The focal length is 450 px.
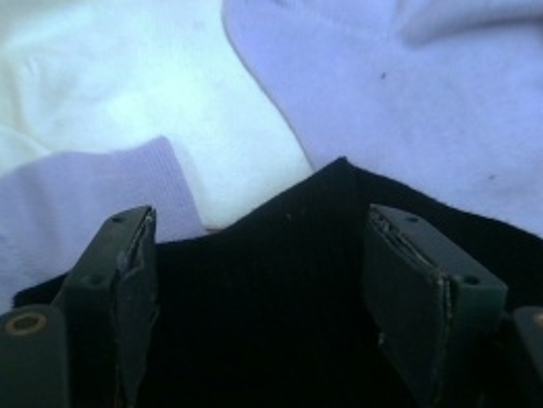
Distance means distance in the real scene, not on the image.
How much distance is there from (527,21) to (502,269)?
7.5 cm

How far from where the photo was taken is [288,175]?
0.138 m

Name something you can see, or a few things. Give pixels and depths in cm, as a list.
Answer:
- black sock [271, 379]: 9.5 cm

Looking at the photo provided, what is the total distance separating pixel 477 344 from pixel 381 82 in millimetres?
92

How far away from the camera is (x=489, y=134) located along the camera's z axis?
0.457ft

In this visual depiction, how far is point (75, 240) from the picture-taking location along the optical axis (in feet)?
0.380

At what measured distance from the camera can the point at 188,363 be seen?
0.091m

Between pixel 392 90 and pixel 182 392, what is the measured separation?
0.344 feet

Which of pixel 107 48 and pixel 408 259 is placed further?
pixel 107 48

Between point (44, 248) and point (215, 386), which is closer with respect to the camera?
point (215, 386)

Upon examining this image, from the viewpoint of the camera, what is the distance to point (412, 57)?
0.472ft

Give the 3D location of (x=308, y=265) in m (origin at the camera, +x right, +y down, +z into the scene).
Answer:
(0.008, 0.013, 0.099)

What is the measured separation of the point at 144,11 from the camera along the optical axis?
0.146 metres

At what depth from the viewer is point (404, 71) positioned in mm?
143

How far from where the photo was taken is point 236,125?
14.0 cm

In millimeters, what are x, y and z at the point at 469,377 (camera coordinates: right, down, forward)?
(31, 27, 73)

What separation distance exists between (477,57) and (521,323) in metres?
0.097
